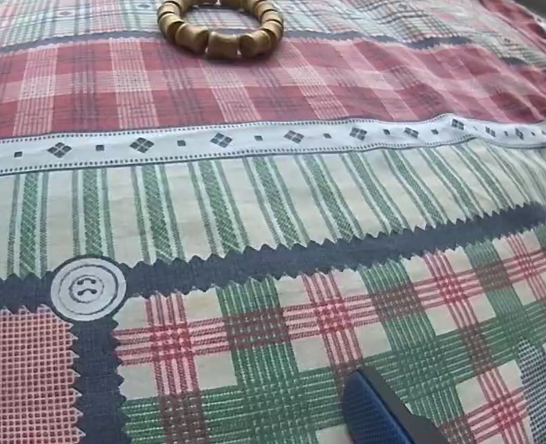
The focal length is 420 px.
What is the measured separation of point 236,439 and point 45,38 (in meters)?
0.235

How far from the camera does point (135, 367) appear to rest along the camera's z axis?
10.5cm

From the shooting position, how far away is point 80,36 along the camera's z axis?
0.701 feet

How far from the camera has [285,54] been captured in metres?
0.236

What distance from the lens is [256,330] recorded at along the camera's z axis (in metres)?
0.121

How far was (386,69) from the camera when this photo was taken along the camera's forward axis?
0.249m

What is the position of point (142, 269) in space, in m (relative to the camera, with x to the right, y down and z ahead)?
(-0.040, 0.015, 0.126)

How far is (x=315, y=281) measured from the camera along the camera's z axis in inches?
5.37

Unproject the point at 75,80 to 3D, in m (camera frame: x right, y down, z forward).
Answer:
(-0.092, -0.071, 0.182)

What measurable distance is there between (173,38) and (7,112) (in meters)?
0.102

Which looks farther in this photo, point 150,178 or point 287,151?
point 287,151

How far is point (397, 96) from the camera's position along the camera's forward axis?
22.9cm

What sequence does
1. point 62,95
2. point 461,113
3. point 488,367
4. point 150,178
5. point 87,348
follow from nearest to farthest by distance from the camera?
point 87,348, point 488,367, point 150,178, point 62,95, point 461,113

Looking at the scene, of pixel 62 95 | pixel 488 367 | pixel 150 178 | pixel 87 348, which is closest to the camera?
pixel 87 348

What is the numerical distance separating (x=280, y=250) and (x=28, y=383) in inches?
3.49

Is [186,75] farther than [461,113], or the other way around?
[461,113]

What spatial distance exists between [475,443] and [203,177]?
13.3 centimetres

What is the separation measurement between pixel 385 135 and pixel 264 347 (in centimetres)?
12.5

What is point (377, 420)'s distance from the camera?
3.67 inches

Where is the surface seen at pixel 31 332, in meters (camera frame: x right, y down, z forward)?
(-0.067, 0.032, 0.103)

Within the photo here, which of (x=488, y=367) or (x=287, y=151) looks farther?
(x=287, y=151)

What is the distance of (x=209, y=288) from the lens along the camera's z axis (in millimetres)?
127

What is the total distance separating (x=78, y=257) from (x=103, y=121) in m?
0.071
